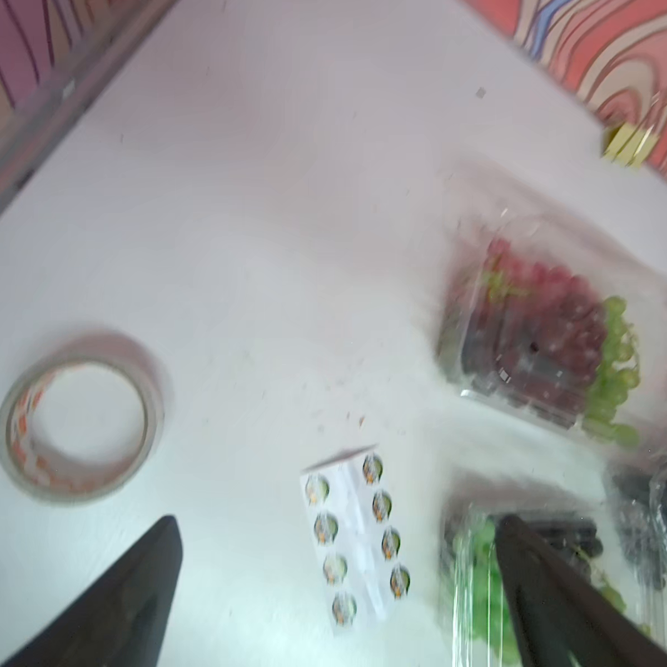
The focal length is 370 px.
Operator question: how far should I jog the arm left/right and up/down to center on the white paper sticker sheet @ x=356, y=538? 1.5 cm to the right; 18.9 cm down
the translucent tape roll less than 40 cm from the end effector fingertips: yes
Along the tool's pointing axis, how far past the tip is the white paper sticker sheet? around 13.4 cm
